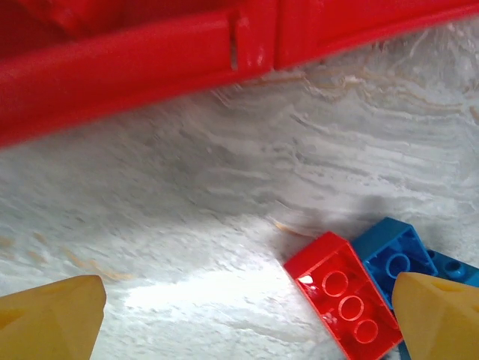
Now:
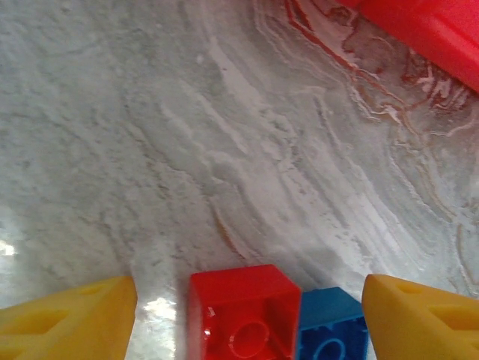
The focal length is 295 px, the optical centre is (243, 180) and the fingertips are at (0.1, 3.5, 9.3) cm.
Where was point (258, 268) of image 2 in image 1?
[321, 238]
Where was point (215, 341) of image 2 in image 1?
[316, 294]
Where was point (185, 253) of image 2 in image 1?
[272, 254]
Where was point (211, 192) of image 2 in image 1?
[264, 213]
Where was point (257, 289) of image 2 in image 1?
[323, 254]
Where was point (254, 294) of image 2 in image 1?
[322, 259]
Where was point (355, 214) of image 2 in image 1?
[370, 162]
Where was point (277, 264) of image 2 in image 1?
[334, 228]
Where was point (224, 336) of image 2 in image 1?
[319, 289]
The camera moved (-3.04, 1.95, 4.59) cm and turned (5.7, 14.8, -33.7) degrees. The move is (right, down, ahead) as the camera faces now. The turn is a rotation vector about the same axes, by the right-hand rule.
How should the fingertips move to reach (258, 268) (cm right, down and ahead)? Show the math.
In image 1: (321, 238)
Lens distortion: small
Without the rotation = (321, 238) rotated by (-5.7, -14.8, 33.7) degrees = (194, 279)
Disparity in x = 194 - 258 = -64 px
Pixels from centre = 194 - 243 = -49 px
Depth = (focal length * move right - pixels from centre * move ahead) / disparity = (295 * (-3.04) - (-49) * 4.59) / (-64) = (-896.8 - (-224.91)) / (-64) = -671.89 / (-64) = 10.5 cm
Right of the camera = (x - centre x) * depth / focal length = (258 - 243) * 10.5 / 295 = 0.5 cm
Down from the camera = (y - centre y) * depth / focal length = (268 - 180) * 10.5 / 295 = 3.1 cm
Offset = (right, down, depth) - fingertips = (0.5, 3.1, 10.5) - (0.1, 3.5, 9.3) = (0.4, -0.4, 1.2) cm
Between the fingers? maybe
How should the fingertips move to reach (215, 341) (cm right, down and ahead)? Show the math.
In image 1: (316, 294)
Lens distortion: small
Without the rotation = (316, 294) rotated by (-5.7, -14.8, 33.7) degrees = (157, 328)
Disparity in x = 157 - 215 = -58 px
Pixels from centre = 157 - 243 = -86 px
Depth = (focal length * move right - pixels from centre * move ahead) / disparity = (295 * (-3.04) - (-86) * 4.59) / (-58) = (-896.8 - (-394.74)) / (-58) = -502.06 / (-58) = 8.7 cm
Right of the camera = (x - centre x) * depth / focal length = (215 - 243) * 8.7 / 295 = -0.8 cm
Down from the camera = (y - centre y) * depth / focal length = (341 - 180) * 8.7 / 295 = 4.7 cm
Offset = (right, down, depth) - fingertips = (-0.8, 4.7, 8.7) - (0.1, 3.5, 9.3) = (-0.9, 1.2, -0.6) cm
Between the fingers? yes
